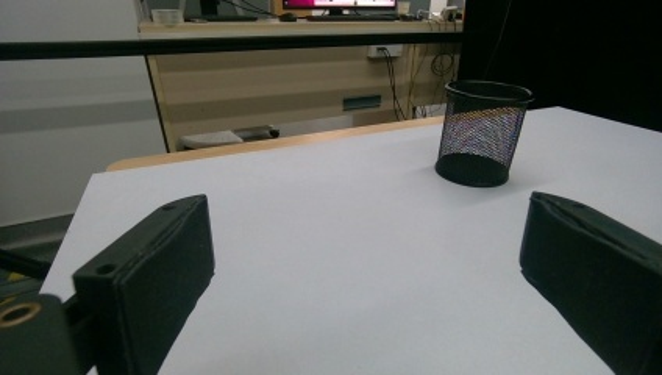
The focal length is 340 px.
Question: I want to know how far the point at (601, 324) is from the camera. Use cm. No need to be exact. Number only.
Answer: 7

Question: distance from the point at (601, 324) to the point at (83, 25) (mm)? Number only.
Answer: 1473

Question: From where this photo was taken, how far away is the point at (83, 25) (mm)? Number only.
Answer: 1111

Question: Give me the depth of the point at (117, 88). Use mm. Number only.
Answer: 1213

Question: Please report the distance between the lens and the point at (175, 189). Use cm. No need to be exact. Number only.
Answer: 36

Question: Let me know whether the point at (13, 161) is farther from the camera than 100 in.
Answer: No.

